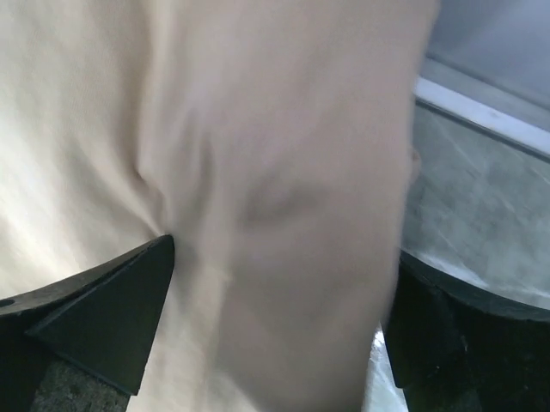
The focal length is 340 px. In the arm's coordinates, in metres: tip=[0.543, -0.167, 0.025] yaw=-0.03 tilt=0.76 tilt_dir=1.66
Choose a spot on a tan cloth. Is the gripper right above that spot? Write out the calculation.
Tan cloth: pixel (239, 128)
Going straight down, the gripper lands at: (269, 246)
Gap right in the image ~ -0.009 m
Gap up in the image ~ 0.050 m
Image right, in the arm's axes = (cos(yaw), sin(yaw)) = (cos(-0.03), sin(-0.03)) = (1.000, -0.030)
Image up, in the arm's axes = (-sin(yaw), cos(yaw)) = (0.030, 1.000)
Move = gap right * image right + gap up * image up = -0.009 * (1.000, -0.030) + 0.050 * (0.030, 1.000) = (-0.007, 0.050) m
Goal = tip + move = (0.543, -0.167) + (-0.007, 0.050) = (0.536, -0.117) m
Distance to move = sqrt((-0.007)**2 + 0.050**2) = 0.050 m
Lined up (within 0.02 m)? 0.050 >= 0.02, so no
